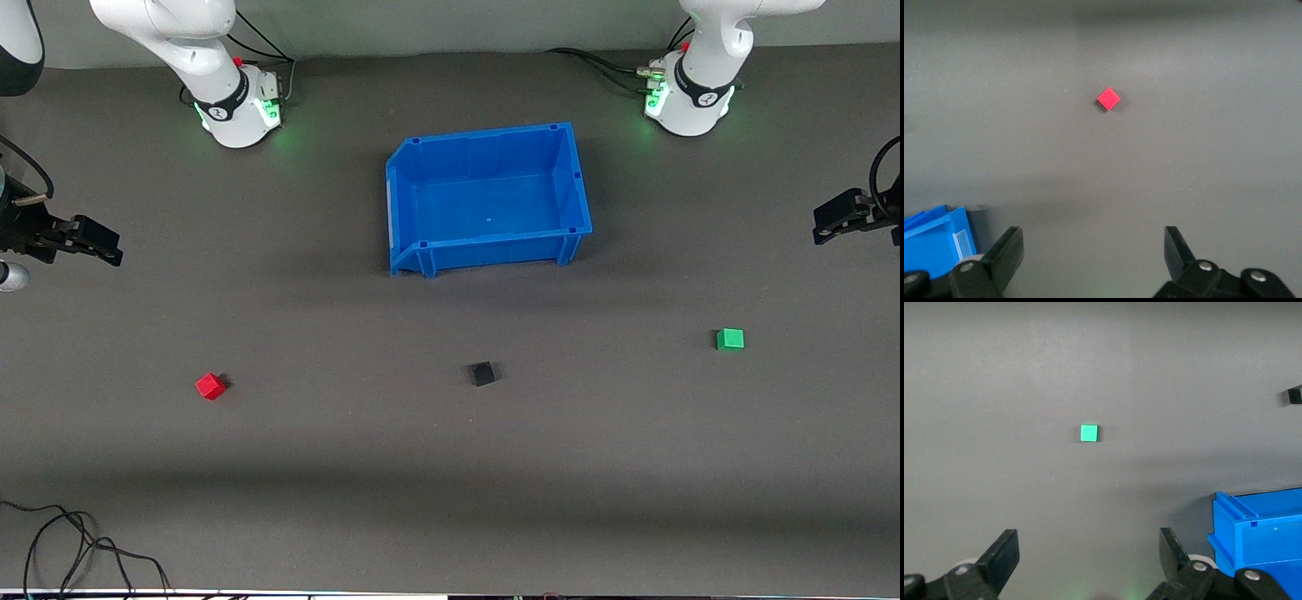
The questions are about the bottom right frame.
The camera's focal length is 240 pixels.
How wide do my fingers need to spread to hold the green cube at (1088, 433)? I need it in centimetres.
3.9
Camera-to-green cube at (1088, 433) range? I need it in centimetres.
53.8
